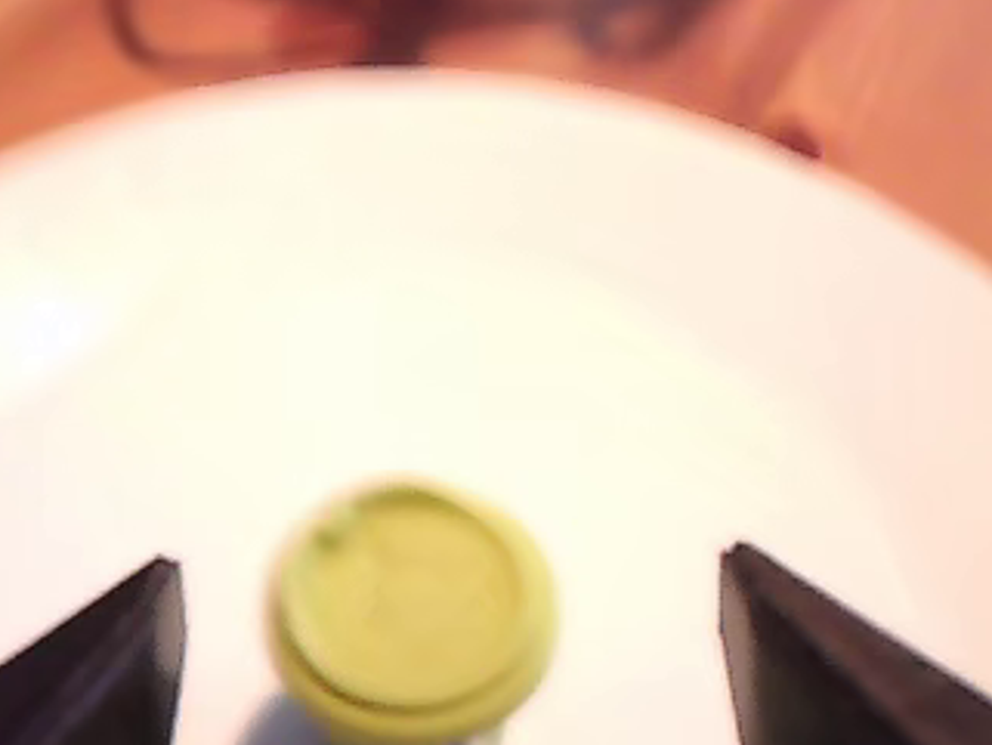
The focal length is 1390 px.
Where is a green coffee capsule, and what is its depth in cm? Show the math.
Location: (409, 638)
Opposite edges: (273, 572), (522, 704)
Apparent size = √((522 - 273)² + (704 - 572)²) = 282 px
Actual size ≈ 2.8 cm
Distance = focal length × actual size / apparent size = 1390 × 2.8 / 282 = 13.8 cm
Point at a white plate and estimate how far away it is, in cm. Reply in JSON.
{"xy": [10, 369], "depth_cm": 20.0}
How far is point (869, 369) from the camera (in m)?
0.20
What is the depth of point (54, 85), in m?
0.26
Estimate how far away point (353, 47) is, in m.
0.27
